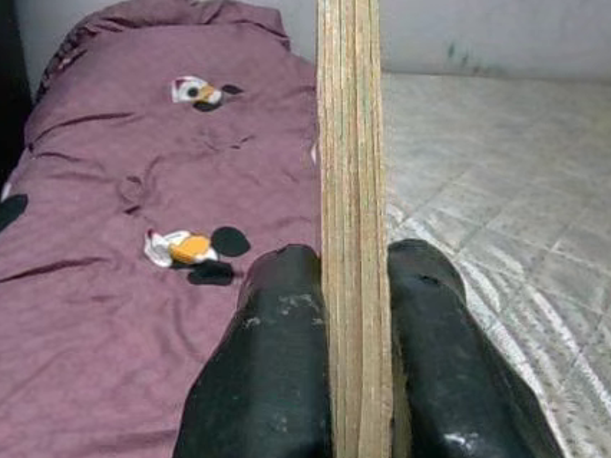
Input: Depth estimate for the book @ (352, 154), please. Report lengths in cm. A rough figure will do.
Output: The depth is 8 centimetres.
Input: Work out how far pixel (332, 58) is from the camera's viewpoint. Report lengths in cm. A rough figure will do.
Output: About 9 centimetres from the camera.
Input: does pixel (149, 435) exceed 100 centimetres in distance from the camera
Write 1 for yes and 0 for no.
Output: 0
Input: Along the viewing direction, how far away is pixel (362, 17), in cm? A rough figure will do.
Output: About 9 centimetres.
Input: depth from camera for pixel (131, 128)
Report lengths in cm. A rough figure will do.
Output: It's about 93 centimetres away.
